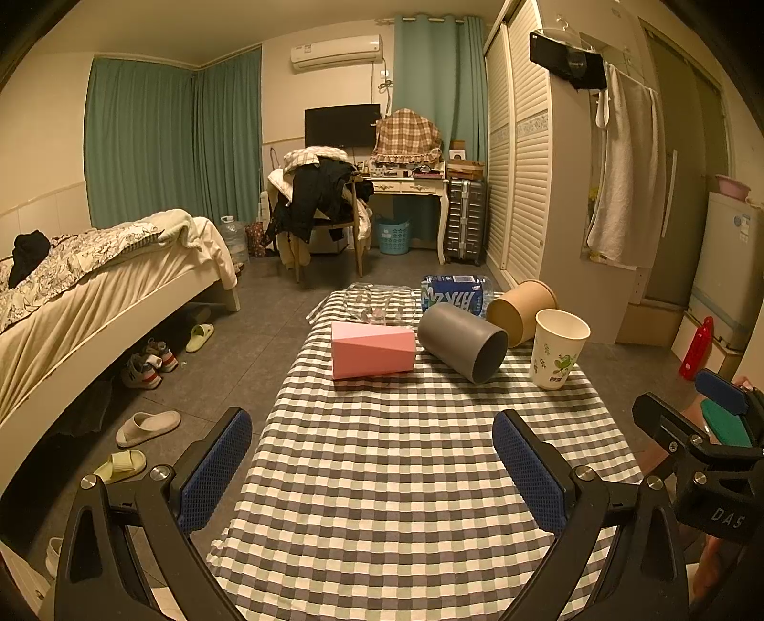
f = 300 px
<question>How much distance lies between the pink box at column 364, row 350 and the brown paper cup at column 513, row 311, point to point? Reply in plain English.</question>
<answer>Close to 21.0 centimeters.</answer>
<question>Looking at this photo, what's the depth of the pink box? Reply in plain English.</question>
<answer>32.3 centimeters from the camera.</answer>
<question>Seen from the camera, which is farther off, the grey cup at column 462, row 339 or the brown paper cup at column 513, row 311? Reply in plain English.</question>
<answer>The brown paper cup is farther.</answer>
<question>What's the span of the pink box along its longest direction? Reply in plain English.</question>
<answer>close to 9.4 centimeters</answer>
